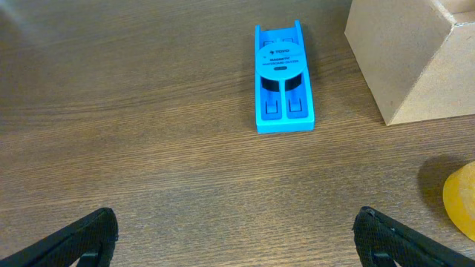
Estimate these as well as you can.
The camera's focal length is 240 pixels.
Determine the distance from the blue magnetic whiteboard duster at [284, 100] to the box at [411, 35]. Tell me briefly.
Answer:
Around 0.103 m, point to point.
